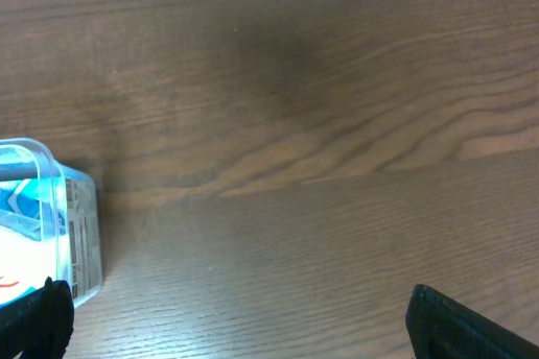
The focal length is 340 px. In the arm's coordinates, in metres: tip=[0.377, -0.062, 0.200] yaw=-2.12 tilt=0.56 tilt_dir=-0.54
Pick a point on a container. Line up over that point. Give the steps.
Container: pixel (4, 173)
Spot straight below the gripper: (241, 255)
Error right in the image: about -0.191 m
Error up in the image: about 0.066 m
Image right, in the arm's axes = (cos(yaw), sin(yaw)) = (cos(-2.12), sin(-2.12)) = (-0.522, -0.853)
Image up, in the arm's axes = (-sin(yaw), cos(yaw)) = (0.853, -0.522)
Move = error right * image right + error up * image up = -0.191 * (-0.522, -0.853) + 0.066 * (0.853, -0.522) = (0.156, 0.128) m
New position = tip + move = (0.377, -0.062) + (0.156, 0.128) = (0.533, 0.066) m
Length of the move = sqrt(0.156^2 + 0.128^2) = 0.202 m
Lined up already (within 0.02 m)? 0.202 >= 0.02, so no
